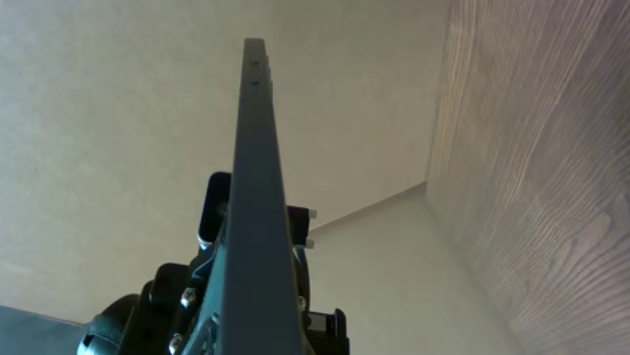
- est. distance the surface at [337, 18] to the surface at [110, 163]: 11.8in
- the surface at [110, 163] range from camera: 19.1in
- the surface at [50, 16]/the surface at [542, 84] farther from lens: The surface at [542, 84]
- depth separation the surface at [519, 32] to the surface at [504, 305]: 14.8in
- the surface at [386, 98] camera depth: 23.4in
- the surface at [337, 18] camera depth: 17.6in
